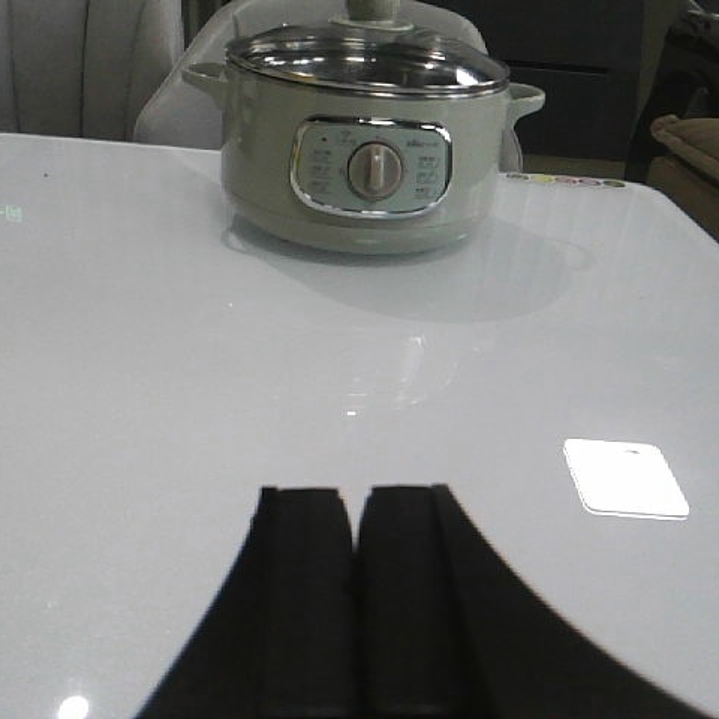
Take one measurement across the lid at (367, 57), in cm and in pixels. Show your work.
Physical size ≈ 23.8 cm
Opposite edges: (226, 48), (505, 66)
Size in pixels = √((505 - 226)² + (66 - 48)²) = 280 px
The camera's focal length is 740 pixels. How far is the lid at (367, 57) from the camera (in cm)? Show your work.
Depth = focal length × physical size / size in pixels = 740 × 23.8 / 280 = 62.9 cm
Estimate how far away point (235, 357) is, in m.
0.47
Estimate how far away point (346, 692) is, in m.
0.08
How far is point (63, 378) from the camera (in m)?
0.44
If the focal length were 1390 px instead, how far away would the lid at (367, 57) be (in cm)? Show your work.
Depth = focal length × physical size / size in pixels = 1390 × 23.8 / 280 = 118.2 cm
